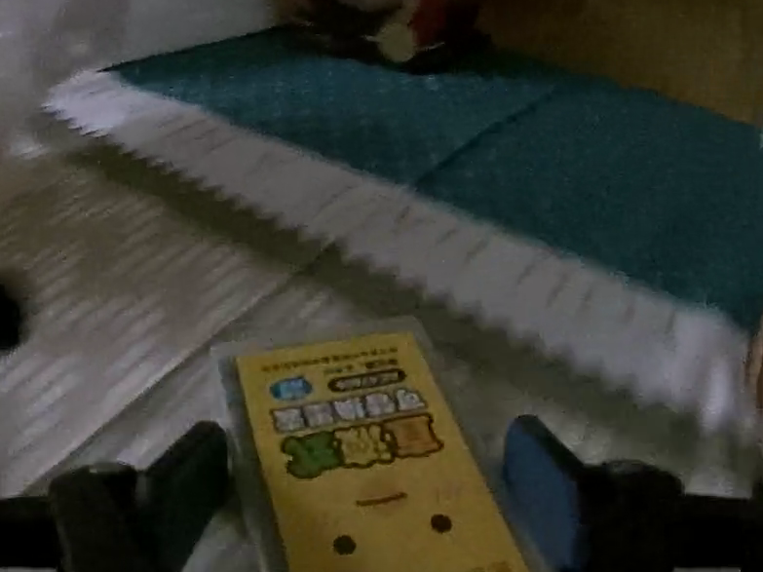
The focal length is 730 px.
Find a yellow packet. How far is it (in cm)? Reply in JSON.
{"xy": [395, 538], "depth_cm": 11.9}
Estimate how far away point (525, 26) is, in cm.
41.5
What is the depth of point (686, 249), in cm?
22.9
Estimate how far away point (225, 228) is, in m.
0.24
